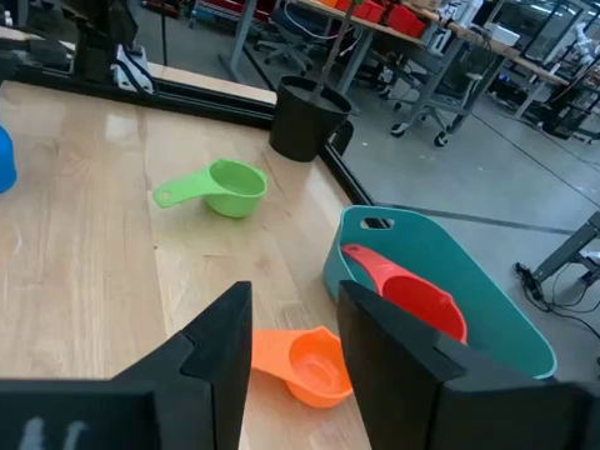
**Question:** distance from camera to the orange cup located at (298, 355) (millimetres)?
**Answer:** 327 millimetres from the camera.

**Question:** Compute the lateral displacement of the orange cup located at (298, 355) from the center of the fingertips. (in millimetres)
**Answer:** 25 millimetres right or so.

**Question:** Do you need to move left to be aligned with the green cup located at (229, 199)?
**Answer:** yes

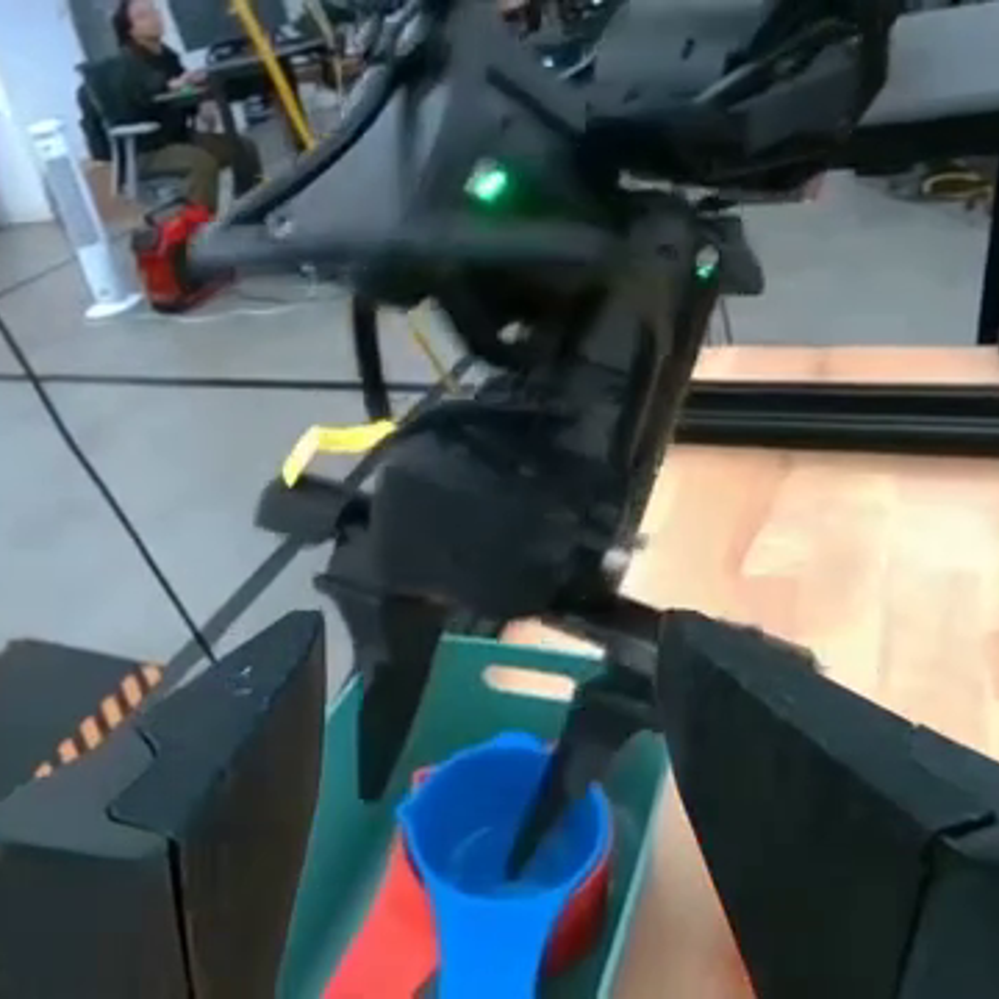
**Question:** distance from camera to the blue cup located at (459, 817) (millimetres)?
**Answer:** 379 millimetres from the camera.

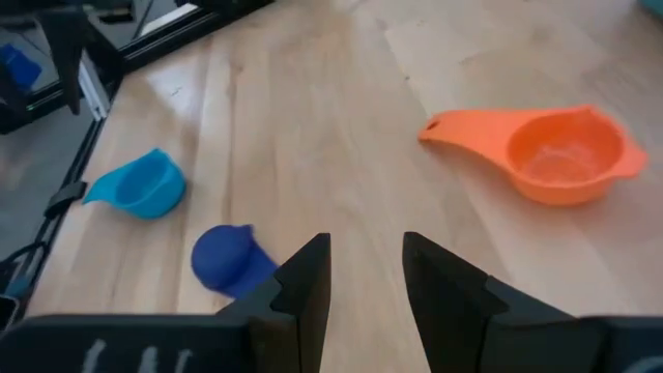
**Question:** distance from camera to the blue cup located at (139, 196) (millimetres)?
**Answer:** 335 millimetres from the camera.

